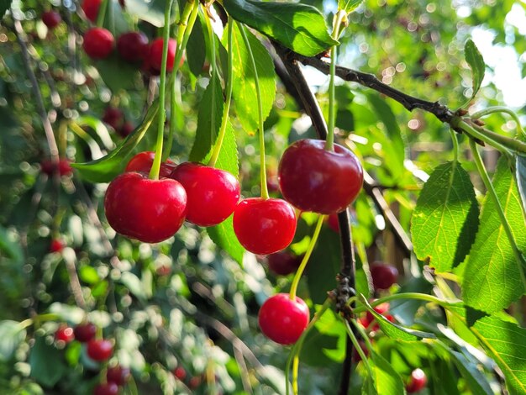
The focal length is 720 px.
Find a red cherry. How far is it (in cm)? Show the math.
Pixel: (145, 207)
Opposite edges: (104, 198), (185, 214)
Apparent size = √((185 − 104)² + (214 − 198)²) = 83 px
Real size ≈ 1.9 cm
Depth = focal length × real size / apparent size = 720 × 1.9 / 83 = 16.5 cm
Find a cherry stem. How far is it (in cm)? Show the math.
Pixel: (259, 116)
Opposite edges: (240, 23), (267, 198)
Apparent size = √((267 − 240)² + (198 − 23)²) = 177 px
Real size ≈ 4.7 cm
Depth = focal length × real size / apparent size = 720 × 4.7 / 177 = 19.1 cm
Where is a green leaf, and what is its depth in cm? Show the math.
Pixel: (445, 218)
Opposite edges: (437, 271), (453, 161)
Apparent size = √((453 − 437)² + (271 − 161)²) = 111 px
Real size ≈ 3.2 cm
Depth = focal length × real size / apparent size = 720 × 3.2 / 111 = 20.8 cm
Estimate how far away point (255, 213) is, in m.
0.185
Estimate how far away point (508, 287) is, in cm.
20.1
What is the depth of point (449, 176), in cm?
20.8
